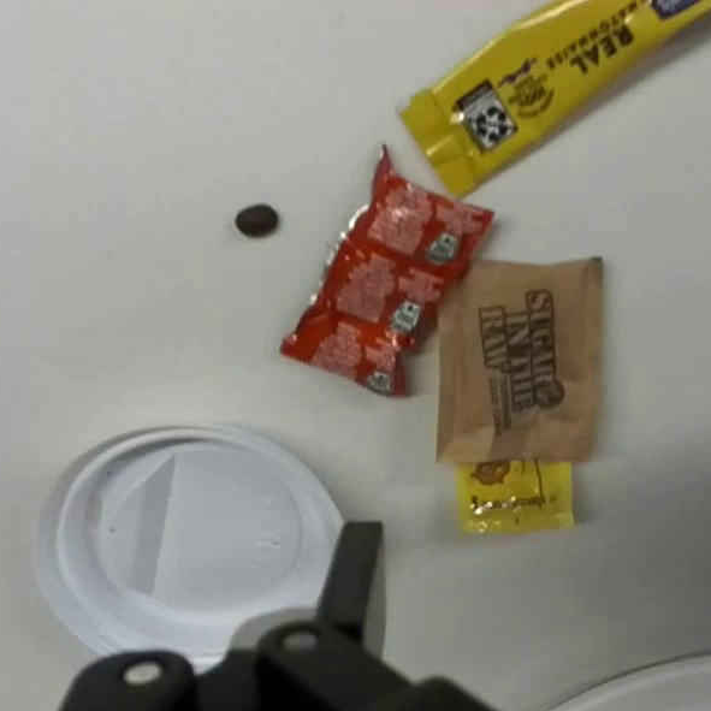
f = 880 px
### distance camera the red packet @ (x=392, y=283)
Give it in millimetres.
247

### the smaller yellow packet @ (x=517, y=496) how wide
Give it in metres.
0.023

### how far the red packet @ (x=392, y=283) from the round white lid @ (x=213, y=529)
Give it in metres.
0.101

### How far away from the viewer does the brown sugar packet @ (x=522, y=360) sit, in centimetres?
25.9

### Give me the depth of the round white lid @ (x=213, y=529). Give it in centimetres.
28.2

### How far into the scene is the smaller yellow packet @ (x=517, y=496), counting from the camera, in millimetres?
280

